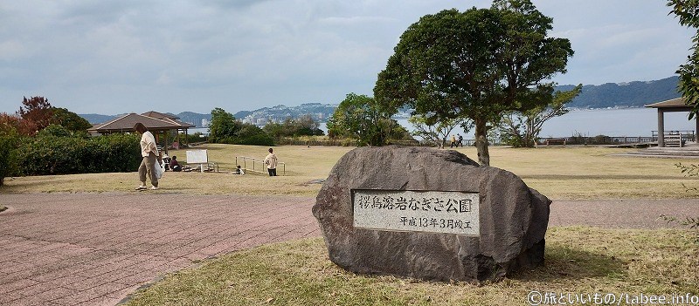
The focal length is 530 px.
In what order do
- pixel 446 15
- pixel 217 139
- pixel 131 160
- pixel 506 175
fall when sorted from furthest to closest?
pixel 217 139 → pixel 131 160 → pixel 446 15 → pixel 506 175

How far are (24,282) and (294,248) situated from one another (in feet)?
10.6

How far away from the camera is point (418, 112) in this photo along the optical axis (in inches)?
811

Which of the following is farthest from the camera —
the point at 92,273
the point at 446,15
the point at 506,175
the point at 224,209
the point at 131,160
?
the point at 131,160

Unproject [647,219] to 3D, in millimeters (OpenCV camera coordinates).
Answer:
(5353, 1191, 9516)

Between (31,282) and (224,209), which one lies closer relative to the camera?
(31,282)

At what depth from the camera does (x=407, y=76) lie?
2019 cm

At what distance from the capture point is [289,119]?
7625 cm

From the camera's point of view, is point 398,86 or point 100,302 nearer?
point 100,302

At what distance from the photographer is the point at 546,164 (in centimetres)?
3000

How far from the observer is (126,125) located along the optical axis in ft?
122

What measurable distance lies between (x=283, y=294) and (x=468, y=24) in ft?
53.0

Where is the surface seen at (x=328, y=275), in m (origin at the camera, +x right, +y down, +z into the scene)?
(-0.23, 1.36, 5.87)

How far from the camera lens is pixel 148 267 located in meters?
6.67

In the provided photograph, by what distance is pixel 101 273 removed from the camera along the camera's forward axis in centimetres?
644

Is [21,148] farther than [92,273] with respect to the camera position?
Yes

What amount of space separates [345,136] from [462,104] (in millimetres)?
40605

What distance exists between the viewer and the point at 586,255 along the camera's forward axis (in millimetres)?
6449

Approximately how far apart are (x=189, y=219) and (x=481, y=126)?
46.7 feet

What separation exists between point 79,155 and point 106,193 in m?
9.37

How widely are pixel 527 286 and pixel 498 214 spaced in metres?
0.76

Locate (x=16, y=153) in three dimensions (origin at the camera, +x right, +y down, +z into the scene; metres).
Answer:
(-11.91, 0.00, 18.95)

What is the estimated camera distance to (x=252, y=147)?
161 ft
